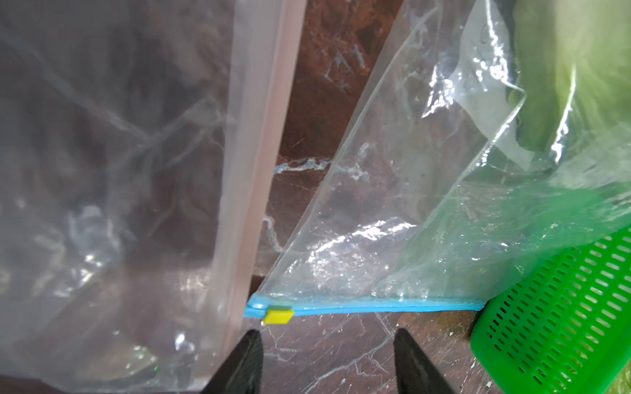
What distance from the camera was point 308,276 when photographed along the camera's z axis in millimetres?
135

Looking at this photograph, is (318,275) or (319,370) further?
(319,370)

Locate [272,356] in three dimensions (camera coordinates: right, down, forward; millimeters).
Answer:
(-25, 88, 147)

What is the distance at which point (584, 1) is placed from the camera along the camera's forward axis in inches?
3.48

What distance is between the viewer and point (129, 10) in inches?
2.93

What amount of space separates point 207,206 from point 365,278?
0.341 feet

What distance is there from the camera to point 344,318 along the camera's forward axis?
16.5 centimetres

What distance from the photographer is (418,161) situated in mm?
141

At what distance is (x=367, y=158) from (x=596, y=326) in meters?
0.22

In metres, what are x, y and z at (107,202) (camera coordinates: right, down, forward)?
(-0.069, 0.002, 0.088)

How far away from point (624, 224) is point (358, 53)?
24.1 centimetres

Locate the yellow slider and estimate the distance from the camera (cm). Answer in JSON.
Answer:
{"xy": [277, 316], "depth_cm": 12.8}

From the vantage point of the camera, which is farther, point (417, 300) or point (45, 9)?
point (417, 300)

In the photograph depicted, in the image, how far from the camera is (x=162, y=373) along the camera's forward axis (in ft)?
0.39

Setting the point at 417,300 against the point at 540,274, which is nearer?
the point at 417,300

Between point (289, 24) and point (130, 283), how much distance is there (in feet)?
0.36

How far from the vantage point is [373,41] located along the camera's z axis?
10.7 cm

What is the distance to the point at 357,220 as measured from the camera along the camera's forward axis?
0.450ft
